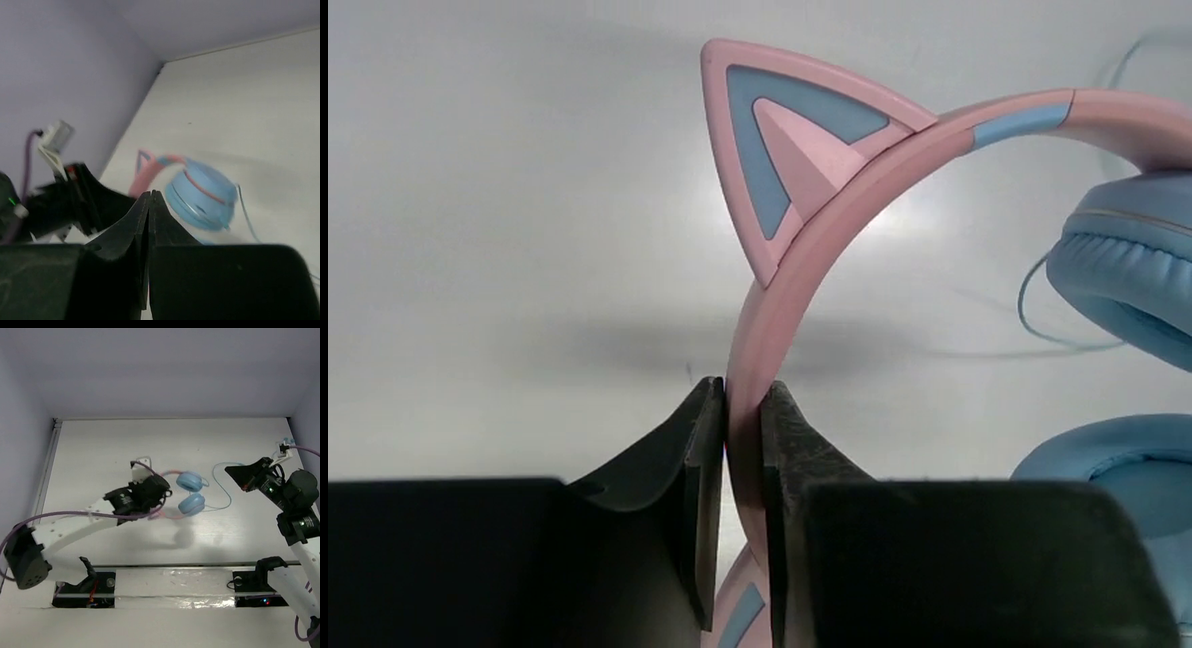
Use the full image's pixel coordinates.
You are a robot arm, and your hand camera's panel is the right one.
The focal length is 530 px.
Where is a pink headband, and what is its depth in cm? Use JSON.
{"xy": [868, 175], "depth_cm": 11.6}
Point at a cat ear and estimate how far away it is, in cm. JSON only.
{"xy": [780, 149], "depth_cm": 11.7}
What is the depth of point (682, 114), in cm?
29.8
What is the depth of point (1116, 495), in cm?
16.2
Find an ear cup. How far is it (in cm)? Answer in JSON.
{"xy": [1124, 270], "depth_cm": 13.2}
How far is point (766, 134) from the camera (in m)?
0.116
